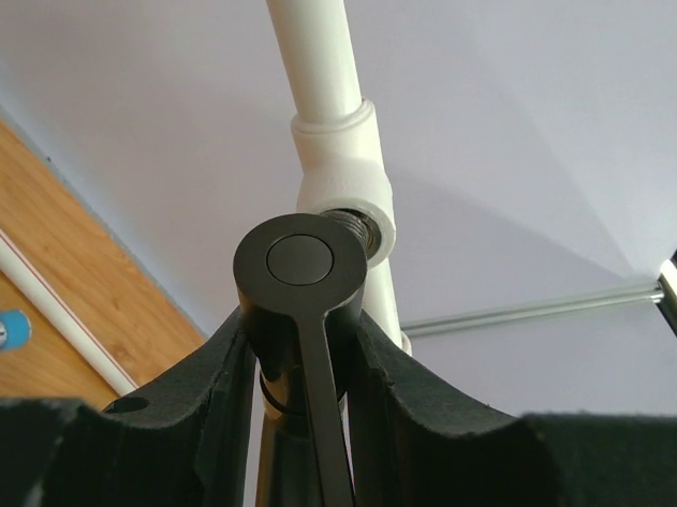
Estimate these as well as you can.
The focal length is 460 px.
depth check: the point at (470,389) beyond the point at (193,160)?
A: Yes
B: No
A
Nearer to camera: the point at (79,383), or the point at (348,300)?
A: the point at (79,383)
B: the point at (348,300)
B
From this vantage point, how far off is the point at (503,321)?
A: 535 mm
B: 2005 mm
C: 1035 mm
D: 3883 mm
C
Range to the point at (266,153)?
A: 626 mm
B: 1213 mm
A
